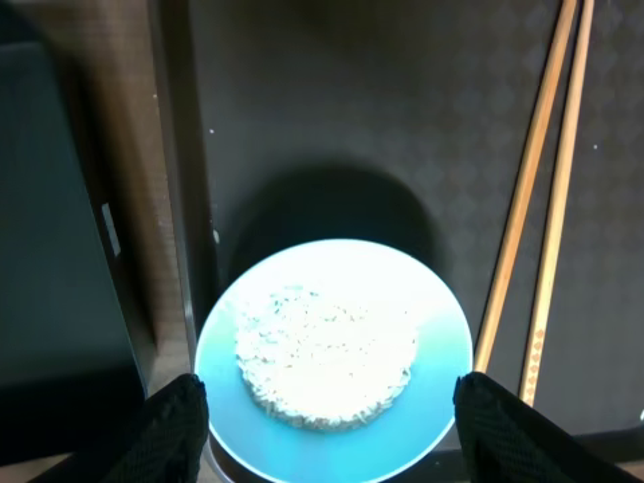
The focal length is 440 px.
[request] Point to the round bowl.
[reply] column 434, row 334
[request] 48 cm: is the surface at column 503, row 117 farther than that from the camera?
[reply] no
[request] Depth of the surface at column 361, row 357 from the viewer? Answer in a sentence.
[reply] The image puts the surface at column 361, row 357 at a depth of 22.3 cm.
